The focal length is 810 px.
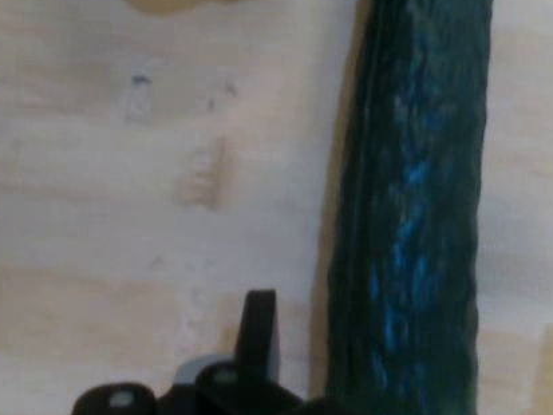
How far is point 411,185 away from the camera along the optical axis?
21.0 centimetres

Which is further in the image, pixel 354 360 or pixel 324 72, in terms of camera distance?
pixel 324 72

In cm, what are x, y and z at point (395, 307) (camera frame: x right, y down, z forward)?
(3.0, 2.5, 20.5)

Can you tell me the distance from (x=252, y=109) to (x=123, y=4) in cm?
5.3

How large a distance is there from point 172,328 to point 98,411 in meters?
0.117

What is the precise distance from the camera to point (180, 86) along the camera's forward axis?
0.817 ft

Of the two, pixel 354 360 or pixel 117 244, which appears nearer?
pixel 354 360

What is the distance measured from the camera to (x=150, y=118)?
24.7cm

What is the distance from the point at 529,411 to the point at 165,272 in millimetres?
112

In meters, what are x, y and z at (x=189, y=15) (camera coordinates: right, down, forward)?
(-0.027, -0.061, 0.254)

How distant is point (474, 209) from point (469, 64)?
4.0cm

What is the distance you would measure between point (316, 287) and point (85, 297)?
0.219 feet

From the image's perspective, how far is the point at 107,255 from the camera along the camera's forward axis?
0.240 m

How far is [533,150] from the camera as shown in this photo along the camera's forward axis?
24.5cm

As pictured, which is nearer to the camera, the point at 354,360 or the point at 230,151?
the point at 354,360

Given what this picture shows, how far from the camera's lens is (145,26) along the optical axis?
0.831 feet

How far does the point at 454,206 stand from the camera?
21.1 centimetres

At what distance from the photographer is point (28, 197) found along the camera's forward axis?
242mm

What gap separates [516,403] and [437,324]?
48mm

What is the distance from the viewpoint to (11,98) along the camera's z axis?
0.248 meters

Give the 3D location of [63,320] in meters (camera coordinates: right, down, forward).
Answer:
(-0.061, 0.032, 0.237)
